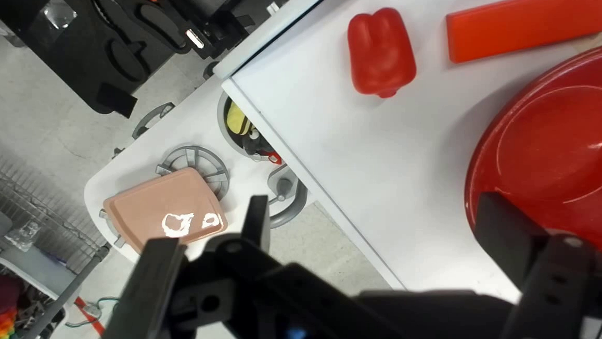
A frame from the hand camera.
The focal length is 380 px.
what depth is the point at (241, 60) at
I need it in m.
about 0.237 m
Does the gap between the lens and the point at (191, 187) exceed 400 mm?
yes
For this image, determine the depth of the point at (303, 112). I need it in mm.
about 274 mm
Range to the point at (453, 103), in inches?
about 10.3 in
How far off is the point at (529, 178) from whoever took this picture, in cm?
about 26.3 cm
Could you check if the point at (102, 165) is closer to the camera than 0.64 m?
no
